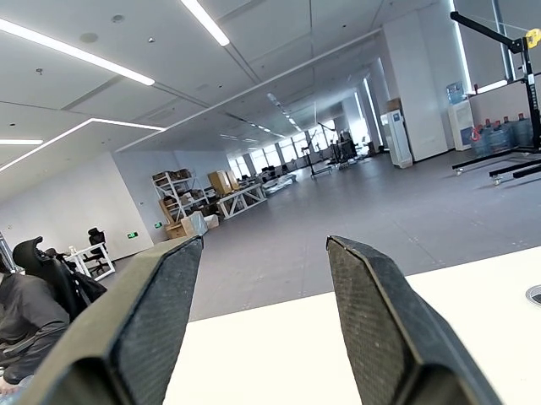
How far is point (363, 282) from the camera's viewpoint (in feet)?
0.23

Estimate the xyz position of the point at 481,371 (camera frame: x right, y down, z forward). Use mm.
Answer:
(45, 32, 54)

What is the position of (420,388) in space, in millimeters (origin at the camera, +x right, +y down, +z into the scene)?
(32, 36, 55)

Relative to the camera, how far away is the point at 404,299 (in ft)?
0.20

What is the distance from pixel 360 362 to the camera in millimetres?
71

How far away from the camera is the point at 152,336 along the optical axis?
0.208 ft

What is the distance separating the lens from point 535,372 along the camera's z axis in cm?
23.2

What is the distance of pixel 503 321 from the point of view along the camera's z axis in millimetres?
295

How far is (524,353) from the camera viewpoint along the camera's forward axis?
254 millimetres

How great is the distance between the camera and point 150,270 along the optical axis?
6.5 centimetres

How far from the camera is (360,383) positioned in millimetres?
71

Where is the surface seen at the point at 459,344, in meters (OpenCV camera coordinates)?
(0.042, 0.028, 0.057)
